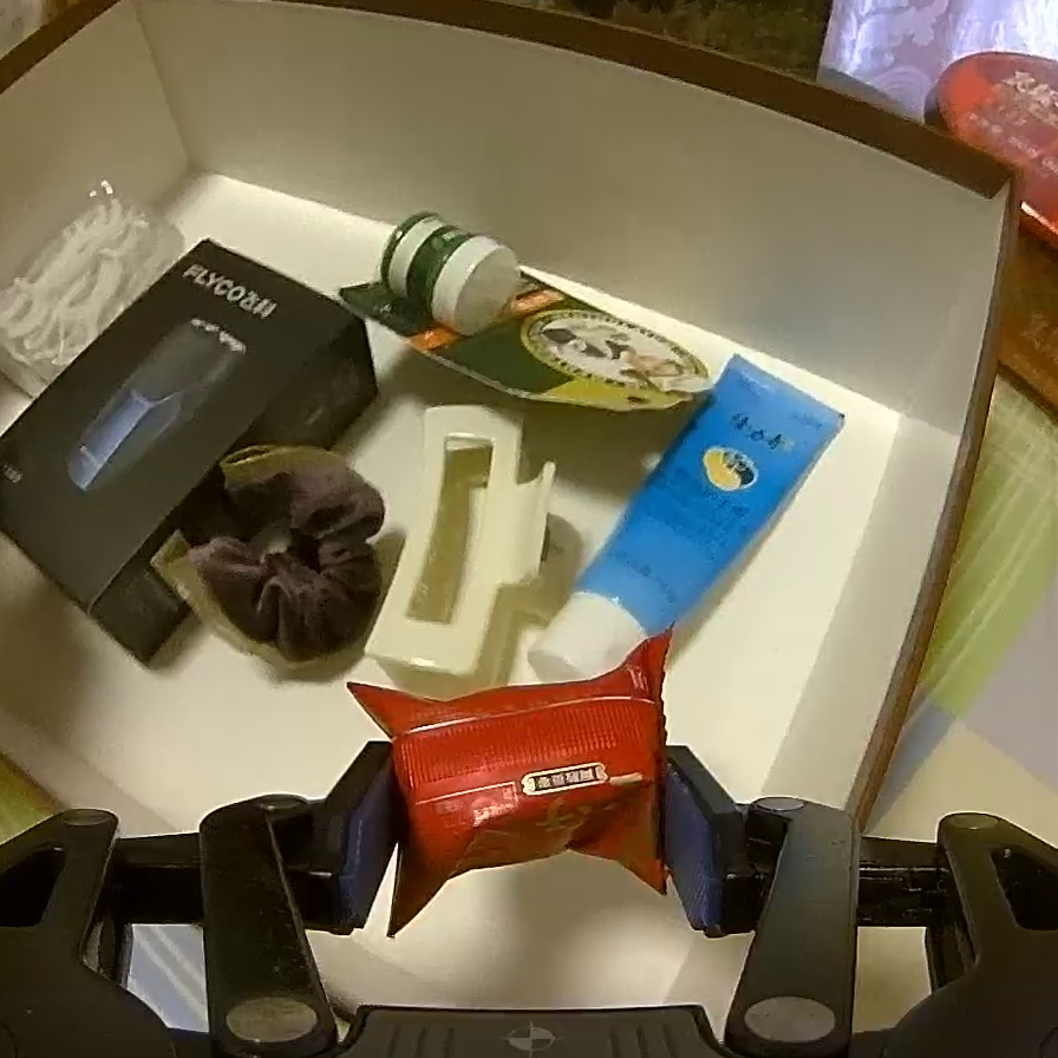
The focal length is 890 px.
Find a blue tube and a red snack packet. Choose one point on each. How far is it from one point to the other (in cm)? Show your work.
Blue tube: pixel (697, 505), depth: about 26.4 cm
Red snack packet: pixel (531, 781), depth: about 12.4 cm
Difference across the image: about 6.9 cm
Depth difference = 26.4 - 12.4 = 14.0 cm
Straight-line distance = sqrt(difference across the image^2 + depth difference^2) = sqrt(6.9^2 + 14.0^2) = 15.6 cm
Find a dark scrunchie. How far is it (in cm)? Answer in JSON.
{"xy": [288, 563], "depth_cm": 24.7}
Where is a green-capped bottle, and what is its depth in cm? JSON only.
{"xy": [448, 268], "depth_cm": 25.5}
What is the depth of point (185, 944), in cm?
22.7
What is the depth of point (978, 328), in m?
0.188
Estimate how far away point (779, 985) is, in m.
0.062
